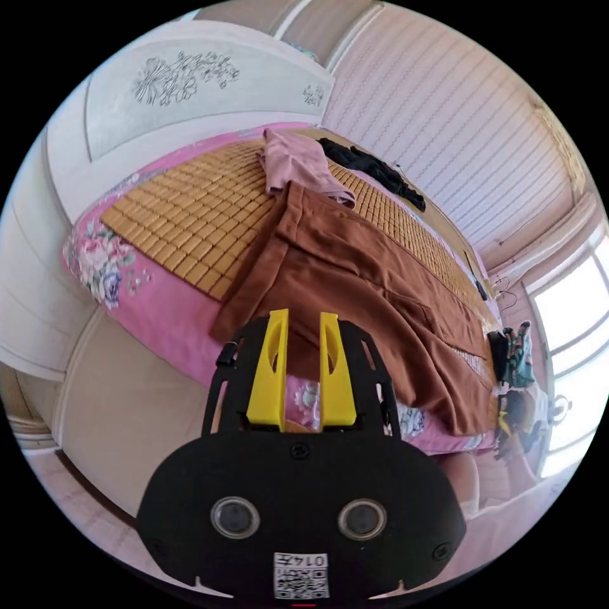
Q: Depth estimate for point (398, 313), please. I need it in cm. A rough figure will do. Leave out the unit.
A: 33
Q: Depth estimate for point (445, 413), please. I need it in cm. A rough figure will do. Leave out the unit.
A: 35
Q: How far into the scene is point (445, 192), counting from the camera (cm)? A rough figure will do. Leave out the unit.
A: 140
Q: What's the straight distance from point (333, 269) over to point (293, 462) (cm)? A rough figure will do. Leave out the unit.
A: 34
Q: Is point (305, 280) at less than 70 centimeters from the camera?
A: Yep.
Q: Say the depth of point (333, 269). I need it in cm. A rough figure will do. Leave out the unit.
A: 36
